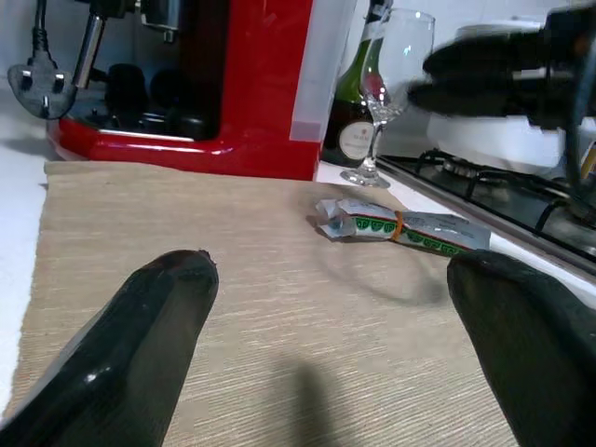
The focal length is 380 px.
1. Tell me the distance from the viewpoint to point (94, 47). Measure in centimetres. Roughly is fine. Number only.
28
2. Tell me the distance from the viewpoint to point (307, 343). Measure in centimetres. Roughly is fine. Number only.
17
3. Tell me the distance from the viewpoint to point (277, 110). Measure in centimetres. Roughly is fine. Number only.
35
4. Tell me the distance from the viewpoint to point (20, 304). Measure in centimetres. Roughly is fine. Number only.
16
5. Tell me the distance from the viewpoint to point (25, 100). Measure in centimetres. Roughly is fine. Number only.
30
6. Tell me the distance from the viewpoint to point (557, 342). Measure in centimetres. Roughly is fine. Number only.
6
